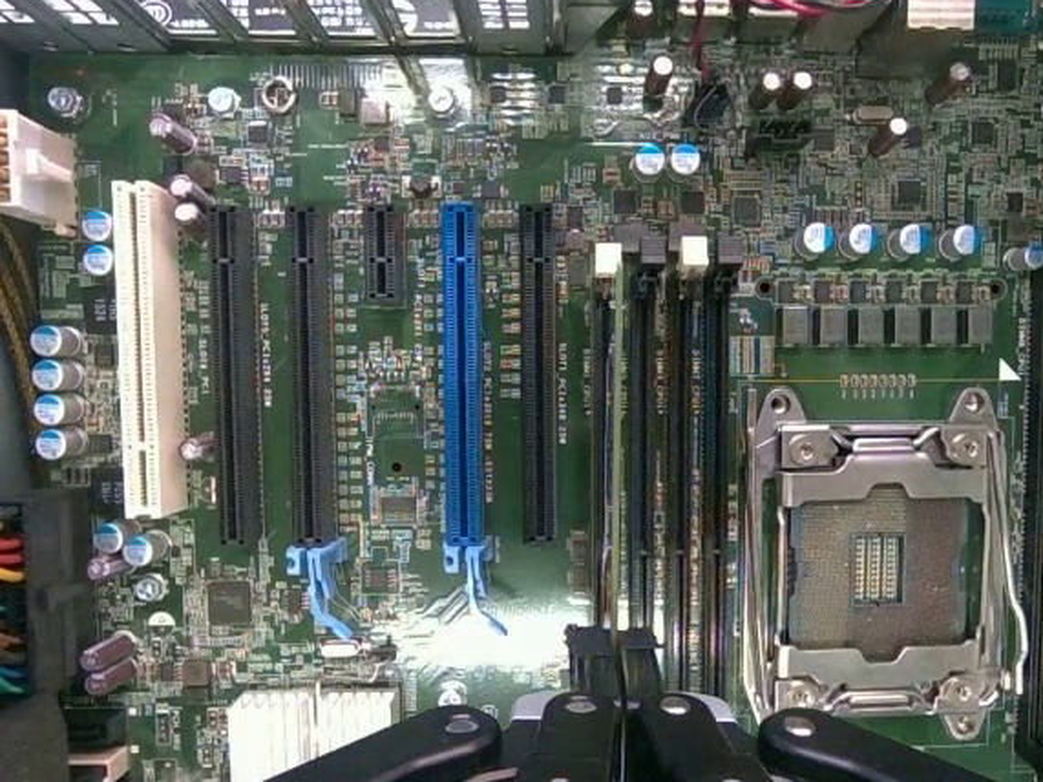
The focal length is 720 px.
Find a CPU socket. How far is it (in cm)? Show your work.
Location: (879, 567)
Endpoints: (884, 712), (886, 422)
Span in pixels = √((886 - 884)² + (712 - 422)²) = 290 px
Real span ≈ 8.3 cm
Depth = focal length · real span / span in pixels = 720 · 8.3 / 290 = 20.6 cm
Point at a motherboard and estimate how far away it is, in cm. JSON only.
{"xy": [472, 360], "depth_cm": 19.4}
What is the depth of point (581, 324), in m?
0.199
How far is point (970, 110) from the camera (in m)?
0.200
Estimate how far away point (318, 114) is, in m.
0.193
